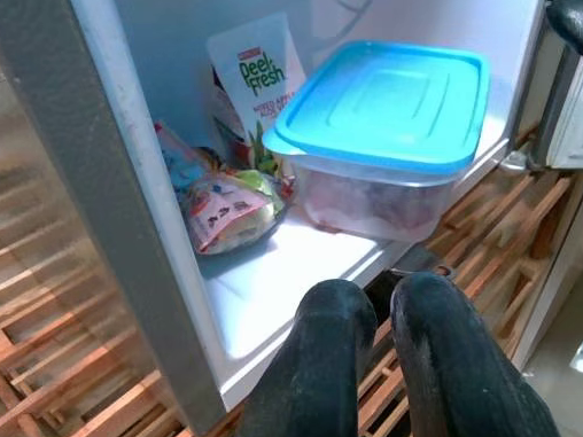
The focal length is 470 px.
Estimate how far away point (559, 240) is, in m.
0.633
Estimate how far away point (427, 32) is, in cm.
44.5
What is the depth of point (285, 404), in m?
0.062
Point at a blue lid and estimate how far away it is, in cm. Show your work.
Position in the image: (398, 107)
Opposite edges: (297, 91), (483, 118)
Apparent span = sqrt((483 - 297)^2 + (118 - 91)^2) = 188 px
Actual span ≈ 13.1 cm
Distance = focal length * actual span / apparent span = 470 * 13.1 / 188 = 32.8 cm
